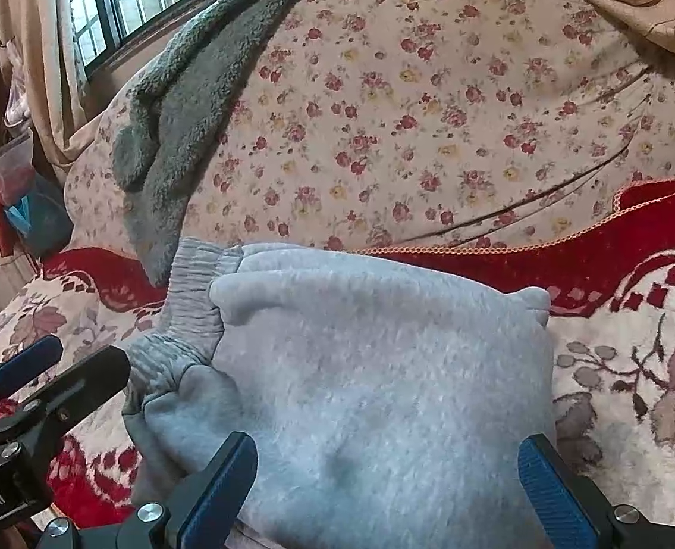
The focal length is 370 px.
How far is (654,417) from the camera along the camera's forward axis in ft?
0.671

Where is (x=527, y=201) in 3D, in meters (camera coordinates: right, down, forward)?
(0.258, -0.111, 0.455)

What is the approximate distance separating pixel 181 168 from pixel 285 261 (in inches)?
20.47

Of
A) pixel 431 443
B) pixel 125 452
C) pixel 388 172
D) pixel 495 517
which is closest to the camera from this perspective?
pixel 495 517

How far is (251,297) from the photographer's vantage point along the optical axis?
0.222 m

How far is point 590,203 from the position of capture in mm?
420

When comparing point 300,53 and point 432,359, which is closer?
point 432,359

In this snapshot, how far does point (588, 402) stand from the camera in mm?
238

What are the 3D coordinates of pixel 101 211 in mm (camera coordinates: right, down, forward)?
(-617, -187, 804)

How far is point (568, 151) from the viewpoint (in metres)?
0.433

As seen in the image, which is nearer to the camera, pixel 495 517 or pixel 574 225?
pixel 495 517

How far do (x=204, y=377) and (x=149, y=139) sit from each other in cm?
63.3

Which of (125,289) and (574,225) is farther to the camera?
(125,289)

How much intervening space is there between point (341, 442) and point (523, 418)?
101mm

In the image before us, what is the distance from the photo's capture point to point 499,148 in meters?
0.477

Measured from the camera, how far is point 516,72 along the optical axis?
45.2cm

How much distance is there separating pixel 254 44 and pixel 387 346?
0.612m

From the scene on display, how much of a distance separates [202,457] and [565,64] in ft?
2.108

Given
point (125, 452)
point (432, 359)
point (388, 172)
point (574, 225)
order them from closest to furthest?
point (432, 359)
point (125, 452)
point (574, 225)
point (388, 172)

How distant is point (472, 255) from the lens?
0.489 meters

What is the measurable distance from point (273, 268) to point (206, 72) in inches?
22.41

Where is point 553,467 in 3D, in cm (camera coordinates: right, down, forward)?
(5.8, 5.1, 7.5)

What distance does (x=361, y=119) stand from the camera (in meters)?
0.542
